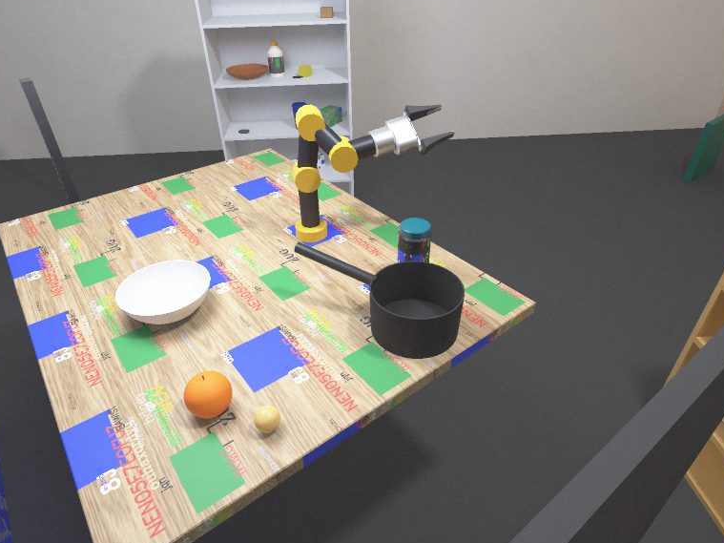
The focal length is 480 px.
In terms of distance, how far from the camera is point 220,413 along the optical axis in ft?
2.428

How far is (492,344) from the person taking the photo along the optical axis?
1759mm

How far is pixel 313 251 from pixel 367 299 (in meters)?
0.157

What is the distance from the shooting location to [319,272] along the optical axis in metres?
1.063

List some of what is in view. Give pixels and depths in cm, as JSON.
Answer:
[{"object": "jar", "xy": [414, 240], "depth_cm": 95.3}, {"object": "ball", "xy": [267, 419], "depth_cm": 70.4}, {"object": "pot", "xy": [406, 299], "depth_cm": 97.6}, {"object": "bowl", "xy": [164, 291], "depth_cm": 99.9}]

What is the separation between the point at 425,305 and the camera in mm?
959

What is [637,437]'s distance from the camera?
0.324 meters

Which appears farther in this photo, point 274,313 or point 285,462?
point 274,313

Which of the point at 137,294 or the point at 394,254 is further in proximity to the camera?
the point at 394,254

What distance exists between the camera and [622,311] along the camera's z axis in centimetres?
190.0

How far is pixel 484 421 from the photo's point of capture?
1491 mm

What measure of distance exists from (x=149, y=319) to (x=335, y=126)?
1644mm

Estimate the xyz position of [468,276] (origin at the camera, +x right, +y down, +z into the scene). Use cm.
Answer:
(23.3, 1.0, 104.4)

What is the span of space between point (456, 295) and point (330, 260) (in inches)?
9.68

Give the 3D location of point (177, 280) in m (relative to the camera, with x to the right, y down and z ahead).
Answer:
(-0.390, 0.018, 1.008)

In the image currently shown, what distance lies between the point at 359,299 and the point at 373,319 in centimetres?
12.8

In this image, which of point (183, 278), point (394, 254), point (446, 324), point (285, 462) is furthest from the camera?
point (394, 254)

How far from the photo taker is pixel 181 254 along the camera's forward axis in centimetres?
113.1
